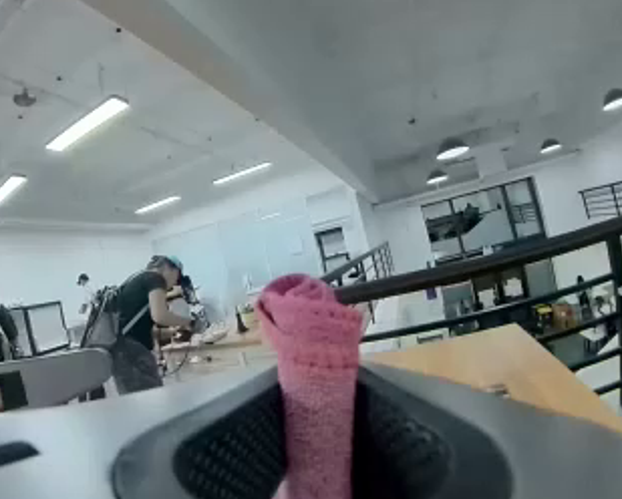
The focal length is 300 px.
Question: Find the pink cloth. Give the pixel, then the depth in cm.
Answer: column 304, row 353, 9 cm

